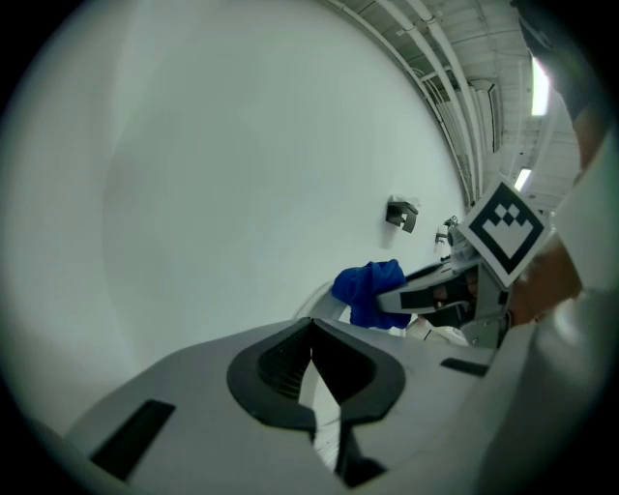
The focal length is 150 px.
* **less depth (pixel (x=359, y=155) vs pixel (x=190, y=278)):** pixel (x=190, y=278)
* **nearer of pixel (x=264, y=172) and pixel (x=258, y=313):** pixel (x=264, y=172)
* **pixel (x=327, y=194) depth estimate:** 49.9 centimetres
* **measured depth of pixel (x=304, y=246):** 48.8 centimetres
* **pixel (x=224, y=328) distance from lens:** 39.0 centimetres
